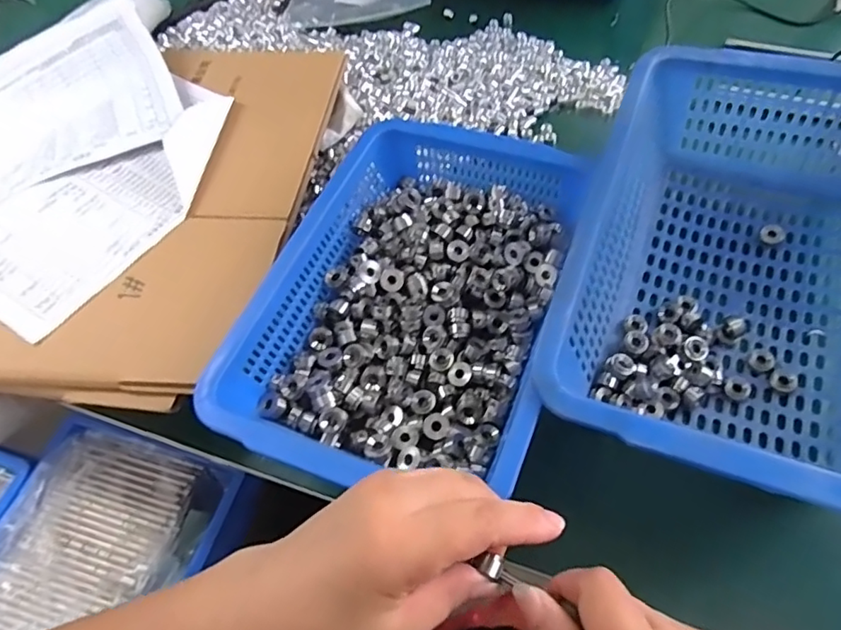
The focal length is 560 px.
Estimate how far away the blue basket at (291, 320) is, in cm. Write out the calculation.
Edges: (416, 122), (343, 487)
True size ≈ 31.1 cm
Apparent size = sqrt((416 - 343)^2 + (487 - 122)^2) = 372 px
Depth = focal length * true size / apparent size = 560 * 31.1 / 372 = 46.8 cm
